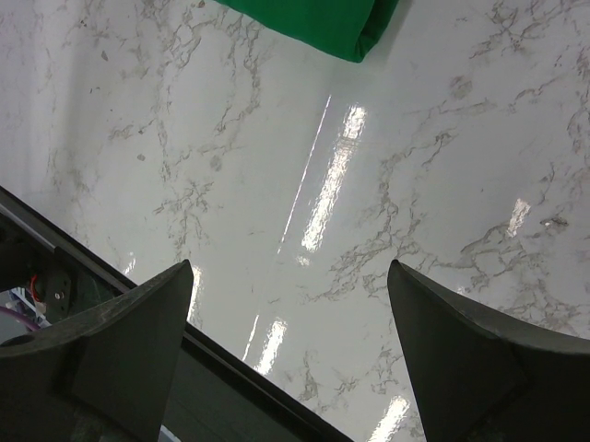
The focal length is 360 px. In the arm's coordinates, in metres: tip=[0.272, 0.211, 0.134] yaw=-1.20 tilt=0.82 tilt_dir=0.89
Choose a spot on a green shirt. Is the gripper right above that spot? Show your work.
Green shirt: pixel (323, 23)
Spot straight below the gripper: (370, 223)
Gap right in the image ≈ -0.023 m
Gap up in the image ≈ 0.125 m
Image right, in the arm's axes = (cos(yaw), sin(yaw)) = (cos(-1.20), sin(-1.20)) = (0.362, -0.932)
Image up, in the arm's axes = (-sin(yaw), cos(yaw)) = (0.932, 0.362)
Move = gap right * image right + gap up * image up = -0.023 * (0.362, -0.932) + 0.125 * (0.932, 0.362) = (0.108, 0.067) m
Target = tip + move = (0.272, 0.211) + (0.108, 0.067) = (0.380, 0.278) m
Distance to move = sqrt(0.108^2 + 0.067^2) = 0.127 m
Lined up (within 0.02 m)? 0.127 >= 0.02, so no
